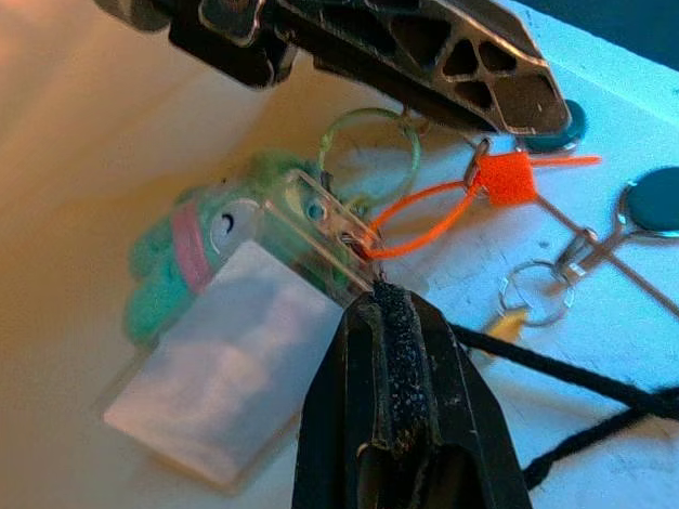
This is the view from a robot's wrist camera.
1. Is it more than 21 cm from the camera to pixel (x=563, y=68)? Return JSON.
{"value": false}
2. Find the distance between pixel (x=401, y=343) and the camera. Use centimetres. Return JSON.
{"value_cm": 7.9}
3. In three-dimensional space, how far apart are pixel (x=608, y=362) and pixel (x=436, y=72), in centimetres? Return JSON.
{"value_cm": 7.5}
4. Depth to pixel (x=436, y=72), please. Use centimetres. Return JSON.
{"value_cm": 9.3}
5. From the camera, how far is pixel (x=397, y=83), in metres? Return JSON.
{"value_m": 0.099}
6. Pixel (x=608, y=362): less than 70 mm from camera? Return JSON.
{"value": false}
